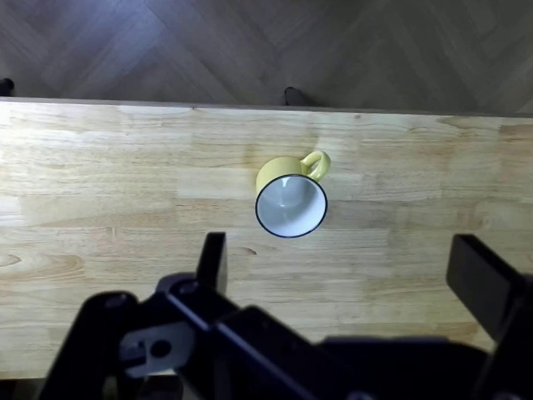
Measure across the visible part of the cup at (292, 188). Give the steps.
Physical span ≈ 11.3 cm
Edges: (291, 237), (293, 157)
Span in pixels = √((293 − 291)² + (237 − 157)²) = 80 px
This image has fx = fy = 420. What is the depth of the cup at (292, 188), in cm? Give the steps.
Distance = focal length × physical span / span in pixels = 420 × 11.3 / 80 = 59.3 cm
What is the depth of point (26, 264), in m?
0.657
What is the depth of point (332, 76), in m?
1.315
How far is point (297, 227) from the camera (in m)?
0.581
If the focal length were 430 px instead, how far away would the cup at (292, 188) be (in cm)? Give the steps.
Distance = focal length × physical span / span in pixels = 430 × 11.3 / 80 = 60.7 cm
